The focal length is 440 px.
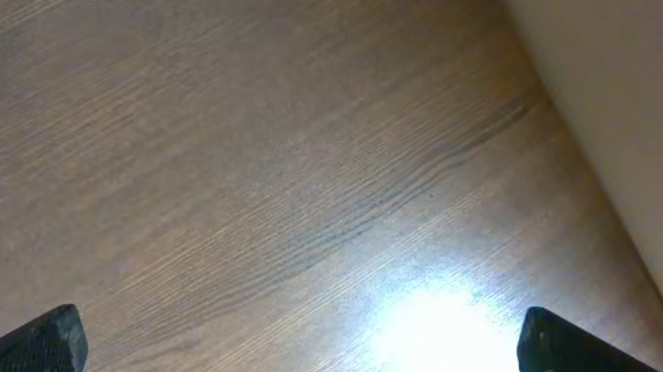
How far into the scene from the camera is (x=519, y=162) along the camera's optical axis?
39.9 cm

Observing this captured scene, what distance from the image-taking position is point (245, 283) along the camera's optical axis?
1.138ft

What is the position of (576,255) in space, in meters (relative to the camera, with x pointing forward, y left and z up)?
(0.414, -0.221, -0.063)

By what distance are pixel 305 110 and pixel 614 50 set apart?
23.0 centimetres

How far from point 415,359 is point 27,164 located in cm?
34.2

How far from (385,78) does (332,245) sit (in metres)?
0.15

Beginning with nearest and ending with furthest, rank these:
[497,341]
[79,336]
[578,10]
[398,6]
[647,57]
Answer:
[79,336] → [647,57] → [578,10] → [398,6] → [497,341]

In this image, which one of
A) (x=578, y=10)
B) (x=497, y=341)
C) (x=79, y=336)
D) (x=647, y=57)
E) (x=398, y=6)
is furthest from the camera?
(x=497, y=341)

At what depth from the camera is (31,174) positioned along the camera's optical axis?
0.31 meters

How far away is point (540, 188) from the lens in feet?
1.33

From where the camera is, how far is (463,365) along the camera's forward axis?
15.40 inches

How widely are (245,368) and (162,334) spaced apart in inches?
2.75

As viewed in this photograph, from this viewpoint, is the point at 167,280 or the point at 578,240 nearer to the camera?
the point at 167,280

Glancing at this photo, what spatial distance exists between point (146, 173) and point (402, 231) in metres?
0.21

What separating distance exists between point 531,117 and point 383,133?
0.458ft

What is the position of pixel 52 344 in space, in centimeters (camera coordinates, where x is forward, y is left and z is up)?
(8.0, 5.3, -3.0)

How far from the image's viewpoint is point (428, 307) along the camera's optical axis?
383 mm

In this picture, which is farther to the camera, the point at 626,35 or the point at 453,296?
the point at 453,296

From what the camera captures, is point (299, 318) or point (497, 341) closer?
point (299, 318)

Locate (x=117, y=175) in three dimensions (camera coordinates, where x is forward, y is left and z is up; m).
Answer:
(0.323, 0.162, 0.008)

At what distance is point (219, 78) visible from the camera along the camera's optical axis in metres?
0.34

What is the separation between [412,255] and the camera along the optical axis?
1.241 feet

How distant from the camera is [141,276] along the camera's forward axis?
1.078ft
